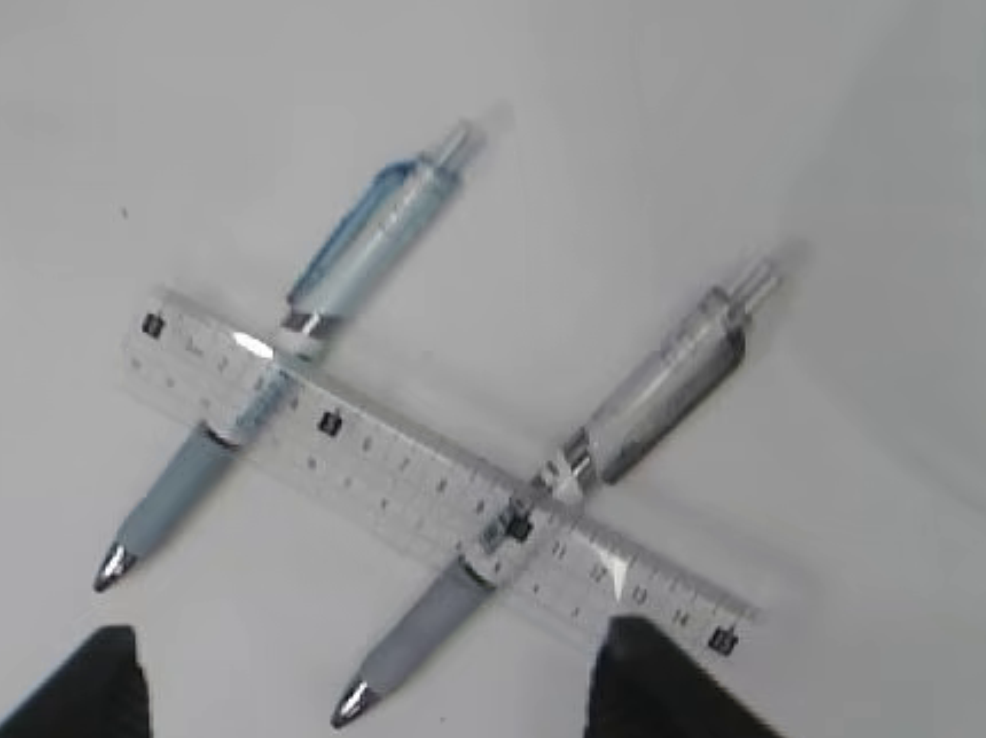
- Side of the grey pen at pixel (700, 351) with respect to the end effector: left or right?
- right
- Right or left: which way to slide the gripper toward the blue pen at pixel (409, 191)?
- right
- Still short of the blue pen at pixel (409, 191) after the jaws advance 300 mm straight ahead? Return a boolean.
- false
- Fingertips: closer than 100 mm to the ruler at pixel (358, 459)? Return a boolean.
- false
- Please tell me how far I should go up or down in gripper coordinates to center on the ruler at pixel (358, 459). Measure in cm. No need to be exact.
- down 4 cm
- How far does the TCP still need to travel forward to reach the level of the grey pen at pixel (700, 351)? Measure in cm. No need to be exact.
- 12 cm
